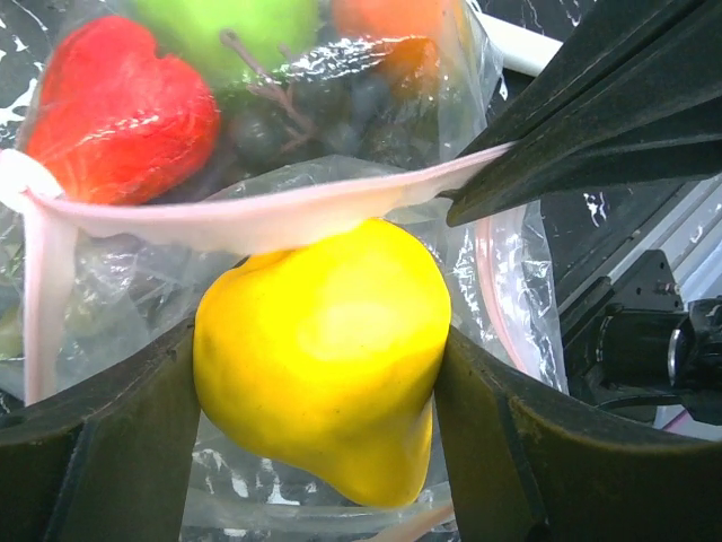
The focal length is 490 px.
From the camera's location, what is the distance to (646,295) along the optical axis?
0.427m

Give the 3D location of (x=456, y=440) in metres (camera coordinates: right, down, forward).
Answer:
(0.024, 0.043, 0.126)

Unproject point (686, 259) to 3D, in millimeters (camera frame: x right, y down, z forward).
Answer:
(303, -11, 473)

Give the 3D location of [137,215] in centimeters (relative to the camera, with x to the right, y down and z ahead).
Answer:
(-5.2, -1.3, 11.0)

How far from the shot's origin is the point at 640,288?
42.1 cm

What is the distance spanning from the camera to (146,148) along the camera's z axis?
15.9cm

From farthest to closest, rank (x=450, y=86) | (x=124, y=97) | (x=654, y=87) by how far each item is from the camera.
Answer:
(x=450, y=86), (x=124, y=97), (x=654, y=87)

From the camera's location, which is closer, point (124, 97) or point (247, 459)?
point (124, 97)

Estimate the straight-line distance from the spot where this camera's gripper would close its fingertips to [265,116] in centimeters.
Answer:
8.0

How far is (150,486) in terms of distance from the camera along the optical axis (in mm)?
98

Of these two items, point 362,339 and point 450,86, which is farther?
point 450,86

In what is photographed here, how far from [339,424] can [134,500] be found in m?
0.045

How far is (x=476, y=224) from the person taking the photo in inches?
6.27

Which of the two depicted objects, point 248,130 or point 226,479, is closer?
point 248,130

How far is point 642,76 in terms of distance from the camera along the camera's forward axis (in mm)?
105

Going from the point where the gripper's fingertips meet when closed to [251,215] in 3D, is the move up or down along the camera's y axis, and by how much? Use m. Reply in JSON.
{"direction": "up", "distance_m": 0.032}

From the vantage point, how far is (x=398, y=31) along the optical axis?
0.579 feet

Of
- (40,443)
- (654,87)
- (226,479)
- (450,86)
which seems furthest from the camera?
(226,479)

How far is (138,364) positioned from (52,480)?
0.041 m

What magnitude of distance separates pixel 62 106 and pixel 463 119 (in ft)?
0.469

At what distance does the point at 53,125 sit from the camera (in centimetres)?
15.2

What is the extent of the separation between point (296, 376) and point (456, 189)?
6.8 centimetres

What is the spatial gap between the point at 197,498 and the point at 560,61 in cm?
24.1

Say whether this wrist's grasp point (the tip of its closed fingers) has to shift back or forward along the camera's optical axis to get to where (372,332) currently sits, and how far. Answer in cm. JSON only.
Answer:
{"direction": "back", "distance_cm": 3.8}

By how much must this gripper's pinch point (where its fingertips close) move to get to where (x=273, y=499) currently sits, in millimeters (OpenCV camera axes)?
(-35, 105, 111)

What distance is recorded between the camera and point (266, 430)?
0.111 meters

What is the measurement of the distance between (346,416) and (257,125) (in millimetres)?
109
